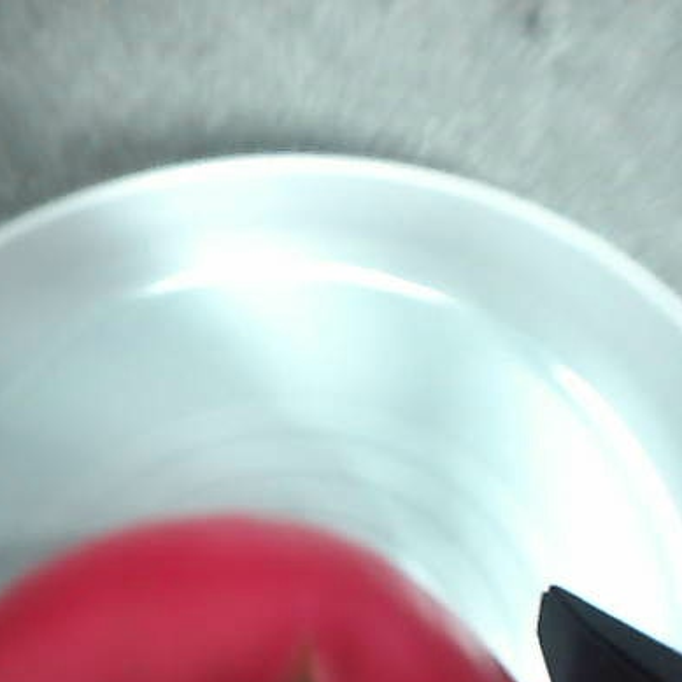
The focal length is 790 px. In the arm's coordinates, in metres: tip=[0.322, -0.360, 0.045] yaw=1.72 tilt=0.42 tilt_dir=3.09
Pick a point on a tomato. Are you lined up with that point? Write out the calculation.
Tomato: at (142, 658)
Where the gripper would land: (254, 613)
Error right in the picture: about -0.016 m
Error up in the picture: about 0.002 m
Picture right, in the arm's axes = (cos(yaw), sin(yaw)) = (cos(1.72), sin(1.72)) = (-0.149, 0.989)
Picture up, in the arm's axes = (-sin(yaw), cos(yaw)) = (-0.989, -0.149)
Move = error right * picture right + error up * picture up = -0.016 * (-0.149, 0.989) + 0.002 * (-0.989, -0.149) = (0.000, -0.016) m
New position = tip + move = (0.322, -0.360) + (0.000, -0.016) = (0.322, -0.376) m
Length of the move = sqrt(0.000^2 + (-0.016)^2) = 0.016 m
Lined up (within 0.02 m)? 0.016 < 0.02, so yes
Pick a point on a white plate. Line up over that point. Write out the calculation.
White plate: at (393, 355)
Where the gripper would land: (254, 613)
Error right in the picture: about 0.026 m
Error up in the picture: about 0.043 m
Picture right, in the arm's axes = (cos(yaw), sin(yaw)) = (cos(1.72), sin(1.72)) = (-0.149, 0.989)
Picture up, in the arm's axes = (-sin(yaw), cos(yaw)) = (-0.989, -0.149)
Move = error right * picture right + error up * picture up = 0.026 * (-0.149, 0.989) + 0.043 * (-0.989, -0.149) = (-0.046, 0.019) m
New position = tip + move = (0.322, -0.360) + (-0.046, 0.019) = (0.276, -0.341) m
Length of the move = sqrt((-0.046)^2 + 0.019^2) = 0.050 m
Lined up before moving (within 0.02 m)? 0.050 >= 0.02, so no
